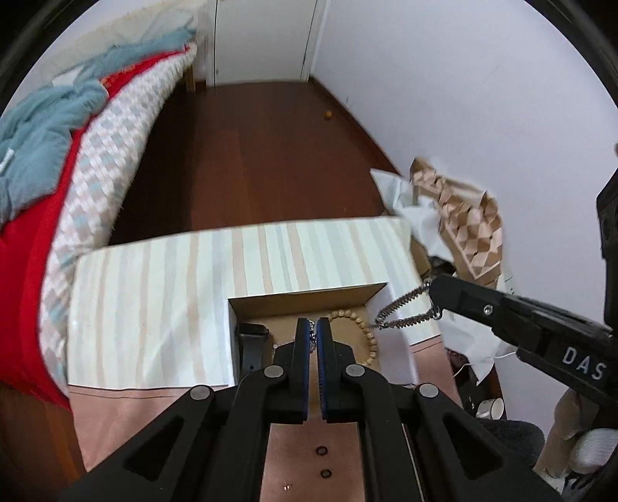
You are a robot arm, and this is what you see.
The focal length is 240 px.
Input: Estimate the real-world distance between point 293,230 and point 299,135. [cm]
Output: 112.4 centimeters.
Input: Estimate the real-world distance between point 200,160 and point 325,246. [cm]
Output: 100.1 centimeters.
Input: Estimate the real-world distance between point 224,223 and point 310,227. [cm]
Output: 61.5 centimeters.
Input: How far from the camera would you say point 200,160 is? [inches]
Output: 39.9 inches.
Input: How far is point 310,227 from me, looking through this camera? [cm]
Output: 36.1 centimeters.
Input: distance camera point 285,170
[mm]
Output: 1068 millimeters.
